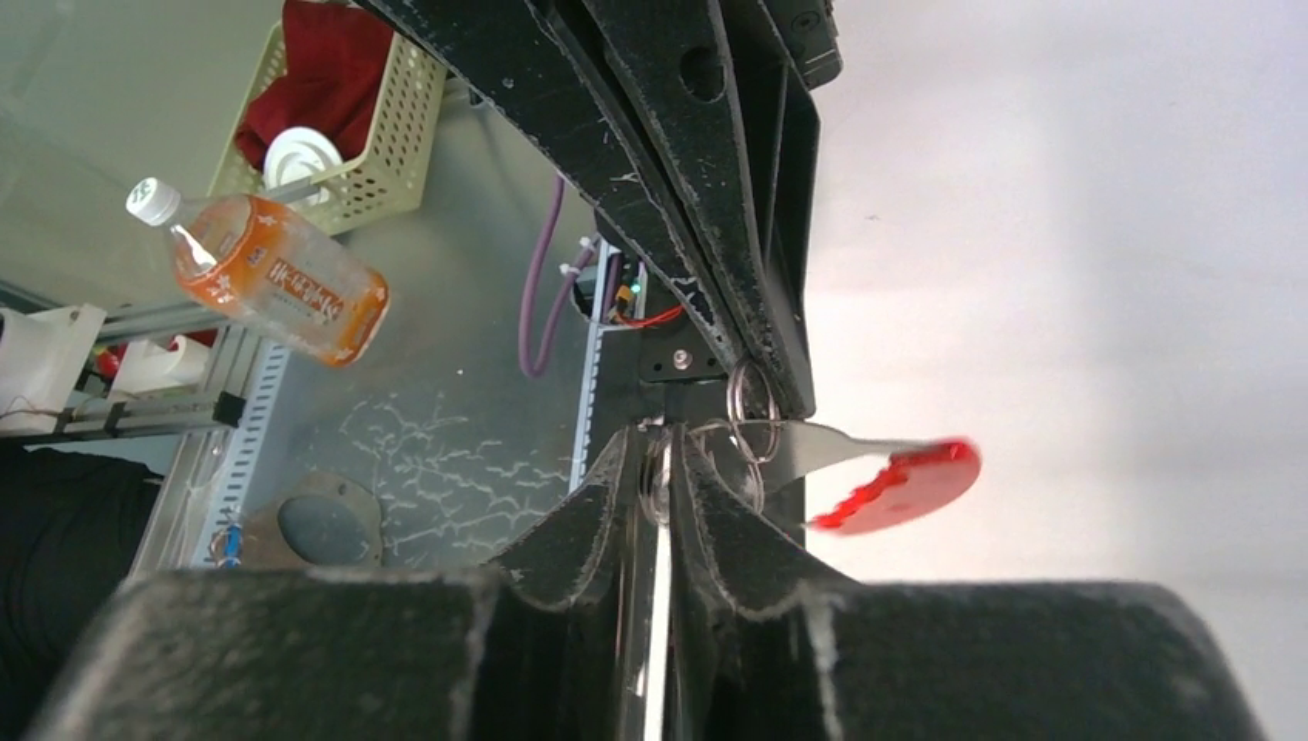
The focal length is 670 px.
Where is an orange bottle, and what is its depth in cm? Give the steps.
Pixel: (261, 266)
Endpoints: (226, 316), (281, 205)
Span in pixels = √((281 − 226)² + (316 − 205)²) = 124 px
Actual span ≈ 9.5 cm
Distance = focal length × actual span / span in pixels = 670 × 9.5 / 124 = 51.3 cm
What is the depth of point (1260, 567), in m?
0.317
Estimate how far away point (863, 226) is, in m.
0.472
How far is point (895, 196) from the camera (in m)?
0.472
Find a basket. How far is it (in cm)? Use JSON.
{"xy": [374, 186], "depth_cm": 62.3}
